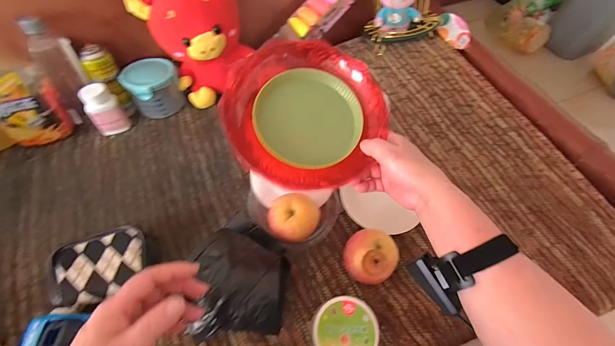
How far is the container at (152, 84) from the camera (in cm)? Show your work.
Edges: (137, 60), (175, 113)
Actual span ≈ 13.4 cm
Span in pixels = √((175 − 137)² + (113 − 60)²) = 65 px
Focal length ≈ 290 px
Depth = focal length × actual span ÷ span in pixels = 290 × 13.4 ÷ 65 = 59.8 cm
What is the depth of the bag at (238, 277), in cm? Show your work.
Edges: (239, 212), (238, 331)
Actual span ≈ 16.9 cm
Span in pixels = √((239 − 238)² + (331 − 212)²) = 119 px
Depth = focal length × actual span ÷ span in pixels = 290 × 16.9 ÷ 119 = 41.2 cm
